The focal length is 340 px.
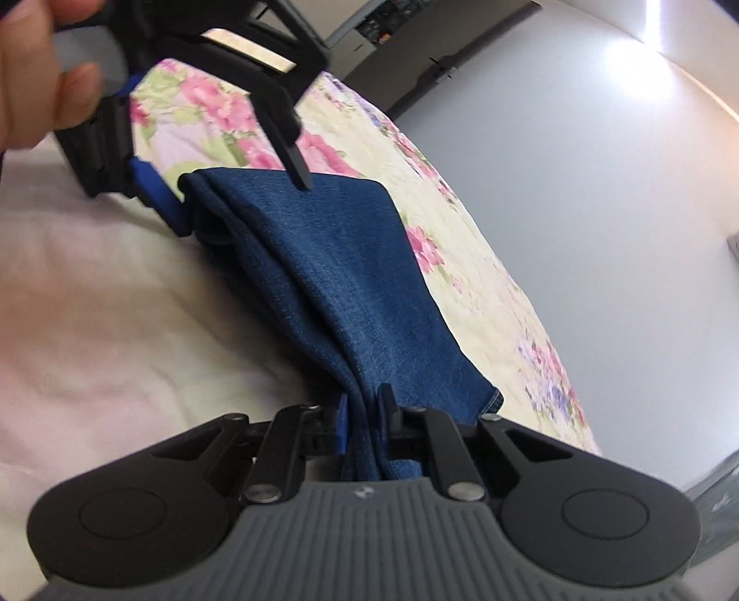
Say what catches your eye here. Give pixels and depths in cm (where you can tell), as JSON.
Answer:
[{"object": "blue denim pants", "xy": [351, 287]}, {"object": "flowered bedspread", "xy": [222, 116], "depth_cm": 29.6}]

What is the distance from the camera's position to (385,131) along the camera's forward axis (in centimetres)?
84.6

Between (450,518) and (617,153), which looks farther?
(617,153)

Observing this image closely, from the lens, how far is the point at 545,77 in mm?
1682

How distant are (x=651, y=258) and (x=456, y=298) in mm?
1789

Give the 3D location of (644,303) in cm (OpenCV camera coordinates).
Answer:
(155.4, -4.5, 148.6)

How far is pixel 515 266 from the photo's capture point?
1.880 m

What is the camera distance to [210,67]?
0.111 m

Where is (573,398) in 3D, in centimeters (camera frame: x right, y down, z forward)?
(56.7, 24.1, 81.2)

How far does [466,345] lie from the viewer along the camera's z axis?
0.413 metres

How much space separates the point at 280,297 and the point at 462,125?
7.789 feet

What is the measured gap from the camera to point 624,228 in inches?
60.02

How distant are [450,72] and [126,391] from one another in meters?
2.433

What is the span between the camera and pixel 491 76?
189.2cm

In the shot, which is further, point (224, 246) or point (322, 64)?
point (224, 246)

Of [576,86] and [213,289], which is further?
[576,86]

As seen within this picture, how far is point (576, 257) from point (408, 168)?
1.425 meters

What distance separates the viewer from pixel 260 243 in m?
0.152
